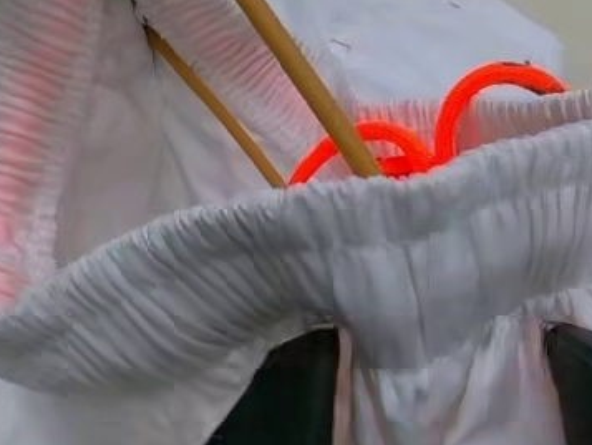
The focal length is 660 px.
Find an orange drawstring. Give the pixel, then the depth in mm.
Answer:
(445, 132), 123 mm

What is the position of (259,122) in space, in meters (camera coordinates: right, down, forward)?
(-0.008, -0.024, 0.163)

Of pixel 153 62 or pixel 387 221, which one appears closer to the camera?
pixel 387 221

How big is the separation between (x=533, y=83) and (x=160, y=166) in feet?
0.299

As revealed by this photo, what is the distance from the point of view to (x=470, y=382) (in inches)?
3.54

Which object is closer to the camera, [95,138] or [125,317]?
[125,317]

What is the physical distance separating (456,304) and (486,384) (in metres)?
0.014

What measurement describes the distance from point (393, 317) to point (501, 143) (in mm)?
26

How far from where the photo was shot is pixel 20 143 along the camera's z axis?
132 millimetres

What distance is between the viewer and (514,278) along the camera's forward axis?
8.8 cm

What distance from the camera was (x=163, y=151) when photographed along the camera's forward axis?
0.169m

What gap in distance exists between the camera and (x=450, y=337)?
88mm

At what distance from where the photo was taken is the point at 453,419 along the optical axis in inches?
3.50

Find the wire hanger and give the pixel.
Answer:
[264, 30]

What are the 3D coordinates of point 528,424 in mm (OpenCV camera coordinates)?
(34, 30, 91)

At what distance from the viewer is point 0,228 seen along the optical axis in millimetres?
125

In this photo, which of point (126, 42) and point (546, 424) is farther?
point (126, 42)

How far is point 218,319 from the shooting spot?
3.64 inches

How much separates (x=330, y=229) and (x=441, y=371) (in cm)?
2.7
